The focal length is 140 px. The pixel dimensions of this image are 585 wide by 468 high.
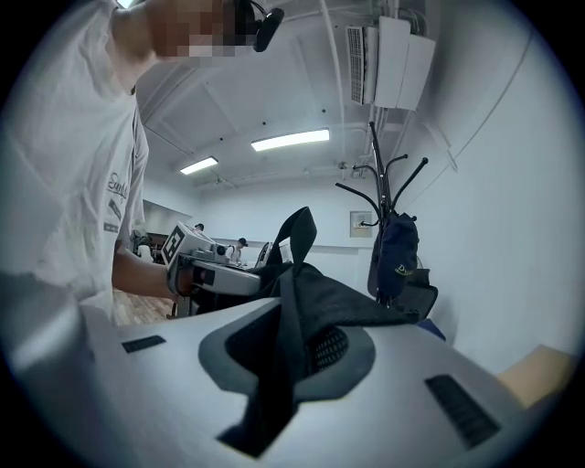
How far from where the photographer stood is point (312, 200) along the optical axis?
3062mm

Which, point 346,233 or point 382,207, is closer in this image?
point 382,207

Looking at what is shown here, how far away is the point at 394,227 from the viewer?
0.386 meters

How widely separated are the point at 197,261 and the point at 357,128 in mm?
2616

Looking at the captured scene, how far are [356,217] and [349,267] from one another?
105.9 centimetres

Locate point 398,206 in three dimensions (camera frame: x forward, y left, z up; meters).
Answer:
(2.193, -1.968, 0.460)

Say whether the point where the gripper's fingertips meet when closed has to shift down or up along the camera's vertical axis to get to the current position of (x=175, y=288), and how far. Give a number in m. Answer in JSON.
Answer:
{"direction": "down", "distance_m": 0.027}

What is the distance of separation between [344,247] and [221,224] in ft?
10.963

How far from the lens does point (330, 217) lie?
289.8cm

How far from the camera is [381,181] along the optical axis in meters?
0.482

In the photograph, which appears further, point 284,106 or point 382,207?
point 284,106

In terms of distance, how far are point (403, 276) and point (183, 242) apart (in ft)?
1.837

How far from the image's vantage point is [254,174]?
336.6 centimetres

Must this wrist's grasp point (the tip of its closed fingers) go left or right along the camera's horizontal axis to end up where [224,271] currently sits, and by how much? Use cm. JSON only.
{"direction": "left", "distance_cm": 7.3}

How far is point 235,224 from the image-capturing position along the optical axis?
11.783 feet

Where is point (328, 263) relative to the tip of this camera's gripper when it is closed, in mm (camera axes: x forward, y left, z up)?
(2732, -751, -648)

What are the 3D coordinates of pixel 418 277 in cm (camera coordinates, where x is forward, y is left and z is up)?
(103.6, -121.3, -45.5)

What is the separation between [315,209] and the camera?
3.010 metres

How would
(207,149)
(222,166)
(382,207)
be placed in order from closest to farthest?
1. (382,207)
2. (207,149)
3. (222,166)

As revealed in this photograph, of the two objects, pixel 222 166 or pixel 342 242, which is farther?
pixel 222 166

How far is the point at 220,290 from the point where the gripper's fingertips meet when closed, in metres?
0.089

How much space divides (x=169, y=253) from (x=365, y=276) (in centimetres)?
301.3

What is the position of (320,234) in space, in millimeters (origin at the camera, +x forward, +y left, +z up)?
(2911, -573, -79)

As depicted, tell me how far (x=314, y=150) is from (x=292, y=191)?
1070 millimetres

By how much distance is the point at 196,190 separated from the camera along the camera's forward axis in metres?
4.094

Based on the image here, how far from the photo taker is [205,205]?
4.130 meters

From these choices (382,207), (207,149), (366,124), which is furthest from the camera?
(207,149)
